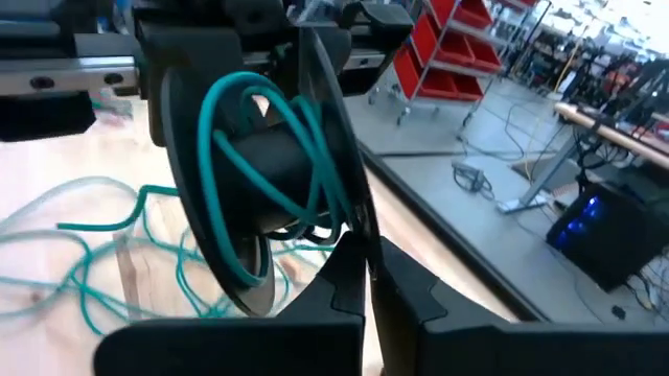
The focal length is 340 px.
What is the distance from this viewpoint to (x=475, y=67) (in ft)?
10.491

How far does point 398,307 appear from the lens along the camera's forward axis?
7.1cm

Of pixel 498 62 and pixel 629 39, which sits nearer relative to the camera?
pixel 498 62

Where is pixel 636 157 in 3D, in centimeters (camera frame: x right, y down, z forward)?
(175.3, -19.1, 195.4)

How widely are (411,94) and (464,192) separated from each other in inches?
43.49

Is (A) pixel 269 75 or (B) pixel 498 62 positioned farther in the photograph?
(B) pixel 498 62

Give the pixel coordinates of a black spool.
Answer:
(279, 157)

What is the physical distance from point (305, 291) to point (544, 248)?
2.497 metres

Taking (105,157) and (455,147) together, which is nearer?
(105,157)

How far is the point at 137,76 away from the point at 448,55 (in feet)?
10.344

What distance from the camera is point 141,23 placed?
0.112 meters

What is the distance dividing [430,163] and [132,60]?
2.621 m

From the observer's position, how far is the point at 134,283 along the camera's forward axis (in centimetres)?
26.5

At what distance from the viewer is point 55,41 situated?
0.110 meters

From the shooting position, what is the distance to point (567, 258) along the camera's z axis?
2.132 m

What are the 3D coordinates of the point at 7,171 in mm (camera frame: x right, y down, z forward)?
(-306, -17, 312)

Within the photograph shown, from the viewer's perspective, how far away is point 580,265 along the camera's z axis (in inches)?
81.88

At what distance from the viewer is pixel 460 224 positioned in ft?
6.716
